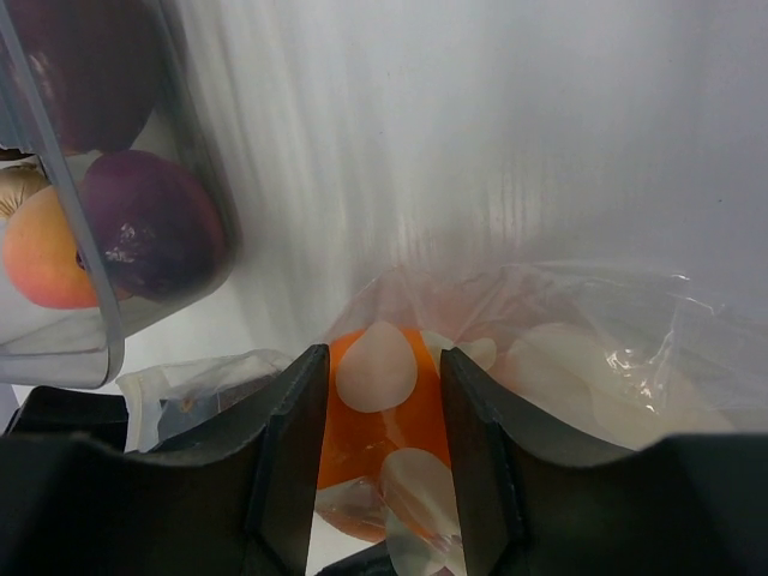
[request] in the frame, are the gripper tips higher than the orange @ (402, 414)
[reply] Yes.
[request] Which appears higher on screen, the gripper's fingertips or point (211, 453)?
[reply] The gripper's fingertips.
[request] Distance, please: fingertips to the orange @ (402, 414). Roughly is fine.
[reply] Roughly 2 cm.
